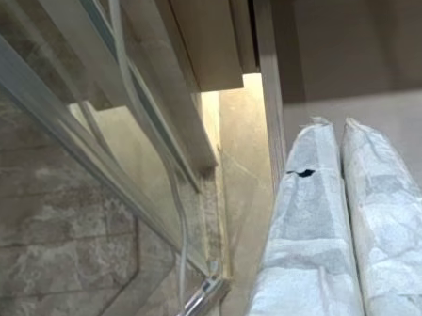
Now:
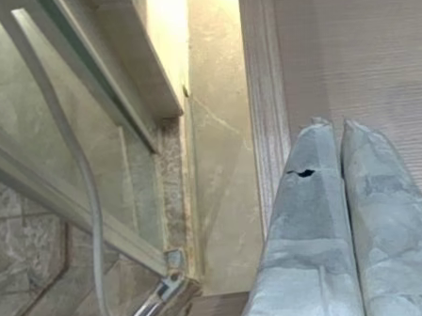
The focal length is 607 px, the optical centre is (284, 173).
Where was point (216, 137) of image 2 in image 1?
[239, 180]
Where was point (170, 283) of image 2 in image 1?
[211, 281]
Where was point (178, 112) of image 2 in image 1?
[214, 163]
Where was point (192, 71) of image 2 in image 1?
[222, 132]
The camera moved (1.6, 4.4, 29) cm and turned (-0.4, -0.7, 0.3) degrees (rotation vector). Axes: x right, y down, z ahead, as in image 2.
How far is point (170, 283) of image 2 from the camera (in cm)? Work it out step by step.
In image 1: (211, 281)
Lens distortion: small
Corrected for the turn = (211, 281) rotated by (0.4, 0.7, -0.3) degrees = (219, 277)
Shift in x = 219 − 170 = 49 px
Pixels from centre = 219 − 284 = -65 px
Depth = (focal length × move right − pixels from centre × move ahead) ÷ shift = (607 × 1.6 − (-65) × 29) ÷ 49 = (971.2 − (-1885)) ÷ 49 = 2856.2 ÷ 49 = 58.3 cm
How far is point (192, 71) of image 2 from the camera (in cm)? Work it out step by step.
In image 1: (222, 132)
Lens distortion: small
Corrected for the turn = (222, 132) rotated by (0.4, 0.7, -0.3) degrees = (229, 128)
Shift in y = 128 − 71 = 57 px
Pixels from centre = 128 − 173 = -45 px
Depth = (focal length × move down − pixels from centre × move ahead) ÷ shift = (607 × 4.4 − (-45) × 29) ÷ 57 = (2670.8 − (-1305)) ÷ 57 = 3975.8 ÷ 57 = 69.8 cm
